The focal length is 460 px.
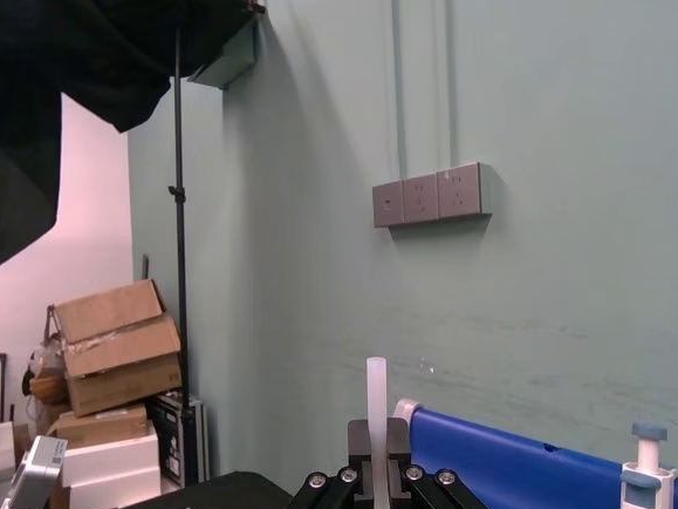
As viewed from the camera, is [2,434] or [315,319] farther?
[2,434]

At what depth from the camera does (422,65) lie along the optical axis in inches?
35.32

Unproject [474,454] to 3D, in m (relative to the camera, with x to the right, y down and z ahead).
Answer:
(0.111, 0.163, 0.367)

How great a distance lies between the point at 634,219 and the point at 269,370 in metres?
1.053

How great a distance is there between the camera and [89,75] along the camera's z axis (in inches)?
44.52

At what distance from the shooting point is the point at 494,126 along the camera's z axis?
0.776 metres

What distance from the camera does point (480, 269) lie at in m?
0.803

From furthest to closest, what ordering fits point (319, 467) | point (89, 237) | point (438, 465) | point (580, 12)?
point (89, 237) → point (319, 467) → point (580, 12) → point (438, 465)

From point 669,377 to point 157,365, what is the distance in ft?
5.465

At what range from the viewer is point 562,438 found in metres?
0.690

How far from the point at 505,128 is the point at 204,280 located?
1289 mm

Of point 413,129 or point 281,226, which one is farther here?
point 281,226

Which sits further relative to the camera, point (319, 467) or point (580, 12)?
point (319, 467)

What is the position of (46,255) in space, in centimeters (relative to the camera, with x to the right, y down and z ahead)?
(-145.7, 0.4, 231.0)

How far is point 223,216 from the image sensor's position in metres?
1.607

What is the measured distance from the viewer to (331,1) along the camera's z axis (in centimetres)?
111.0

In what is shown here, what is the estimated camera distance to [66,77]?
3.666 feet

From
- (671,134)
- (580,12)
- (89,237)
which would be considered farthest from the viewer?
(89,237)

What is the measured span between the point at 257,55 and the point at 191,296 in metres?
0.950

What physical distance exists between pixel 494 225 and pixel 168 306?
170.4 cm

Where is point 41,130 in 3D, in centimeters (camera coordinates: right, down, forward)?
(-76.3, -31.7, 120.0)

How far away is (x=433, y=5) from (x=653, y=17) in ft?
1.293

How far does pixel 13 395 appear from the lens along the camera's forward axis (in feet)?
7.199
